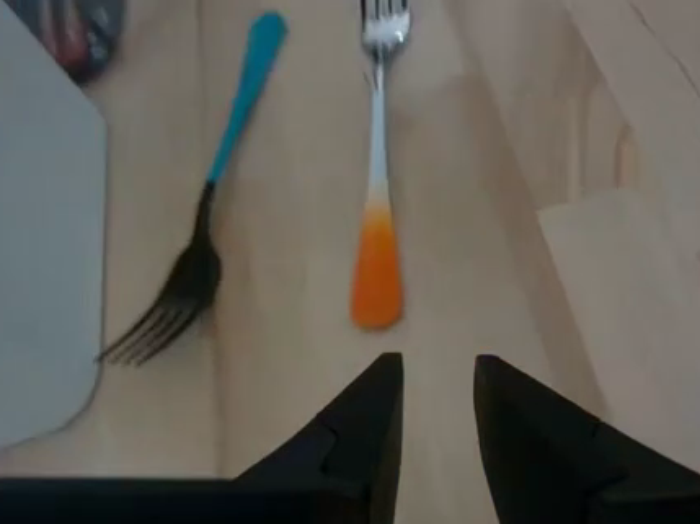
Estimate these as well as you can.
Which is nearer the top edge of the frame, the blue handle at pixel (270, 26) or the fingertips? The blue handle at pixel (270, 26).
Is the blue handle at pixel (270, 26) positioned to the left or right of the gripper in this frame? Left.
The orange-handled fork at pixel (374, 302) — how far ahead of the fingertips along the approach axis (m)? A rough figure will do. 0.09 m.
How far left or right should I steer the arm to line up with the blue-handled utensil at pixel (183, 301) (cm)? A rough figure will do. Left by 10 cm.
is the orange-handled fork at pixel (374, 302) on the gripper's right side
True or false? False.
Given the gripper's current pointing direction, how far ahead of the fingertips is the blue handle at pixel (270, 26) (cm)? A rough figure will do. 22 cm.
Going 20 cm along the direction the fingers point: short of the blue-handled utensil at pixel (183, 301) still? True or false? False.
